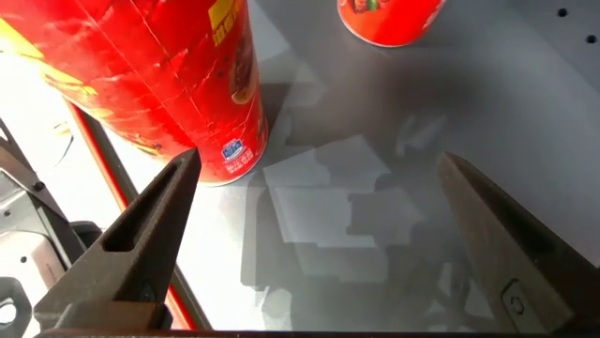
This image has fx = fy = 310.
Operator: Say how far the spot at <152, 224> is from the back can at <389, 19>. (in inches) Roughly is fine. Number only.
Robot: 7
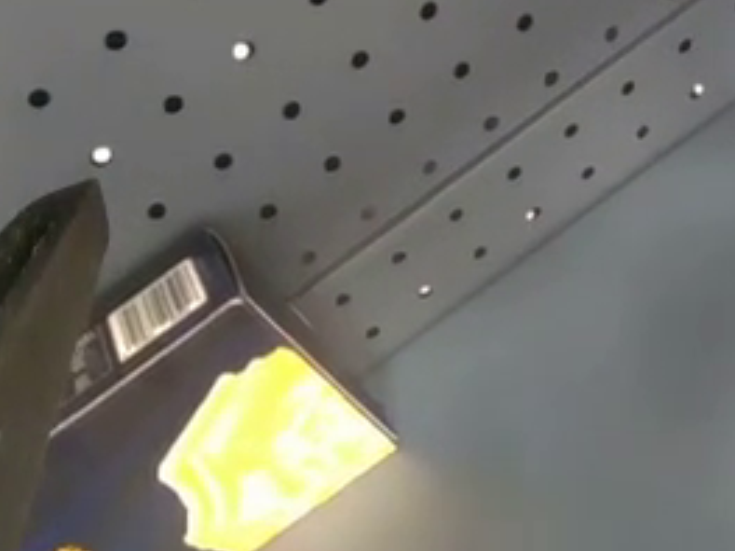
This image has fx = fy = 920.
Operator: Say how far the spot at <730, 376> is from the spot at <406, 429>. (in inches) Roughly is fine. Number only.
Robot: 4
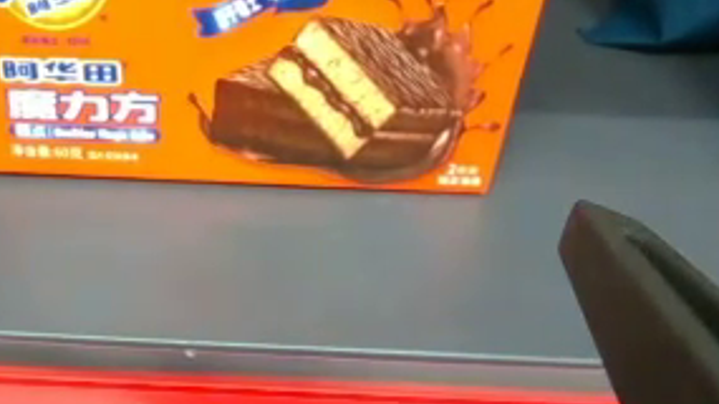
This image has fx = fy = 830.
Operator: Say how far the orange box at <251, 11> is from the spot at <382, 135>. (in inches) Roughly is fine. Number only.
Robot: 2
